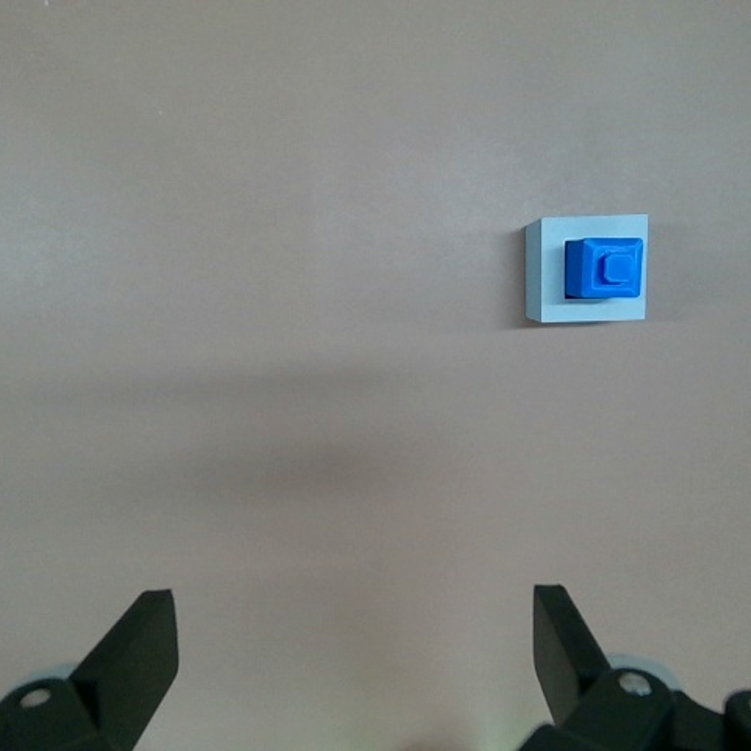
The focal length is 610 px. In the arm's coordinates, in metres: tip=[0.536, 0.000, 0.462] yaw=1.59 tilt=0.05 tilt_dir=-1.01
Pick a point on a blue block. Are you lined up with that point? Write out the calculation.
Blue block: at (553, 235)
Where the gripper would land: (412, 357)
Gap right in the image ≈ 0.125 m
Gap up in the image ≈ 0.113 m
Image right, in the arm's axes = (cos(yaw), sin(yaw)) = (cos(1.59), sin(1.59)) = (-0.019, 1.000)
Image up, in the arm's axes = (-sin(yaw), cos(yaw)) = (-1.000, -0.019)
Move = gap right · image right + gap up · image up = 0.125 · (-0.019, 1.000) + 0.113 · (-1.000, -0.019) = (-0.115, 0.123) m
Target = tip + move = (0.536, 0.000) + (-0.115, 0.123) = (0.421, 0.123) m
Length of the move = √((-0.115)² + 0.123²) = 0.168 m
Lined up (within 0.02 m)? 0.168 ≥ 0.02, so no
